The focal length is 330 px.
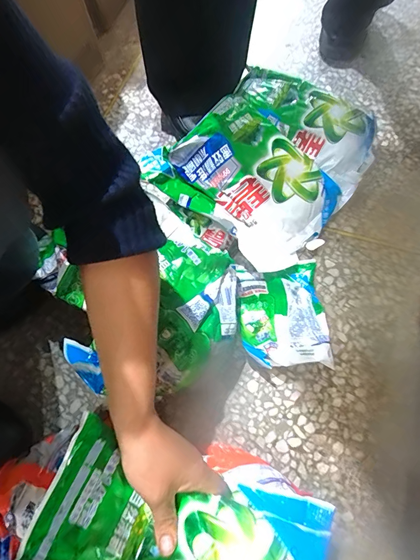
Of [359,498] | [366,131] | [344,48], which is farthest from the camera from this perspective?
[344,48]

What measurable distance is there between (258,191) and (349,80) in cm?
38.0

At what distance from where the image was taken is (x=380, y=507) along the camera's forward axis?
1.331 feet

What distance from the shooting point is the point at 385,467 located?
1.376 feet

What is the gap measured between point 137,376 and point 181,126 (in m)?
0.48

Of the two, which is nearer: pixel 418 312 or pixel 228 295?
pixel 228 295

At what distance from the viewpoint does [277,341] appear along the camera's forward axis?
451 mm

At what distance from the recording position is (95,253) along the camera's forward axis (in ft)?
0.96

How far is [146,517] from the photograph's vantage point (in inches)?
11.65

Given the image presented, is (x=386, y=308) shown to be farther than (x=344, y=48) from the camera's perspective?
No

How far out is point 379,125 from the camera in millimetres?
623

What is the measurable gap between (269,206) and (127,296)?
0.32 metres

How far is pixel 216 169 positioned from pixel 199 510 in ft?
1.43

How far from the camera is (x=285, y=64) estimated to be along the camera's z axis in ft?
2.35

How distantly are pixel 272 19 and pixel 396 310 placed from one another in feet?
2.68

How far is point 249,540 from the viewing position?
0.927 ft

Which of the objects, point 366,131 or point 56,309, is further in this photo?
point 366,131

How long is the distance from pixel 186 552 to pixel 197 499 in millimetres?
39

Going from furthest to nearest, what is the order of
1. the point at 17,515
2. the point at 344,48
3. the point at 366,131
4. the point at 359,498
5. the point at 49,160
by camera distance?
1. the point at 344,48
2. the point at 366,131
3. the point at 359,498
4. the point at 17,515
5. the point at 49,160

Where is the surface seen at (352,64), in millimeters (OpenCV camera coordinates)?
(303, -457, 692)

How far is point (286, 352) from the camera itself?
0.45 meters

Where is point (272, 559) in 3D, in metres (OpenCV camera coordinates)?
(0.052, 0.236, 0.275)

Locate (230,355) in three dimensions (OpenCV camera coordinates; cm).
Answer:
(3.1, 11.1, 48.2)
